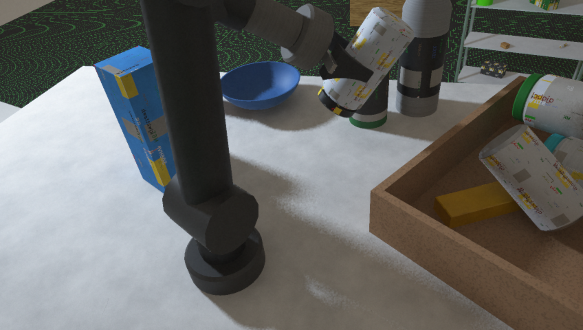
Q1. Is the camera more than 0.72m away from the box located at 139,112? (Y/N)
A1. N

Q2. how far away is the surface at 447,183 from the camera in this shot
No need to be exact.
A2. 0.60m

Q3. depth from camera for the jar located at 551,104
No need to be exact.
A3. 0.54m

